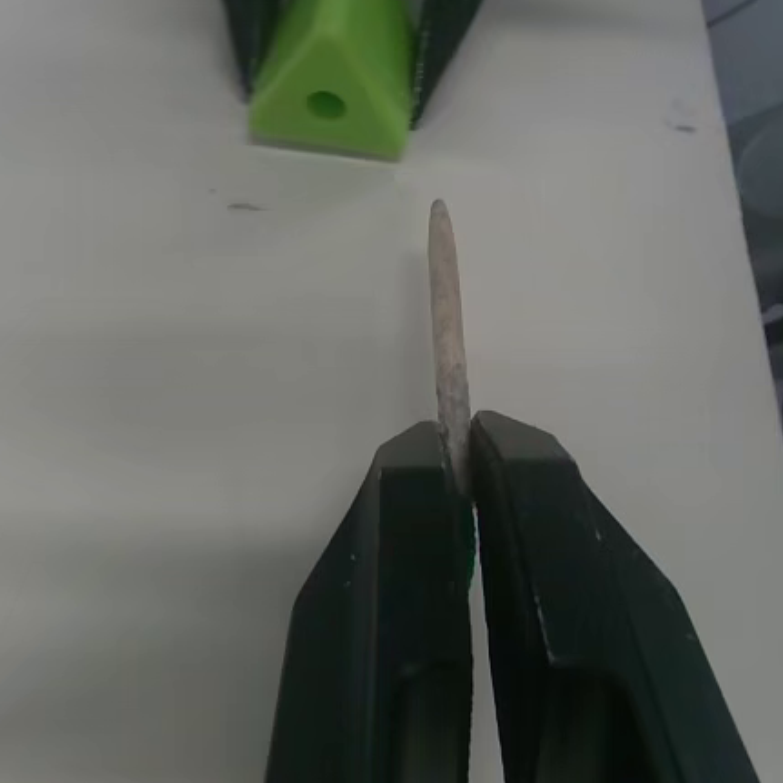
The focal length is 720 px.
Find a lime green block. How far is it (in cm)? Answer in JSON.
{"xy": [331, 88], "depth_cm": 13.1}
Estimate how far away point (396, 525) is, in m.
0.069
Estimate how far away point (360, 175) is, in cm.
15.0
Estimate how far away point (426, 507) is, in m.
0.071
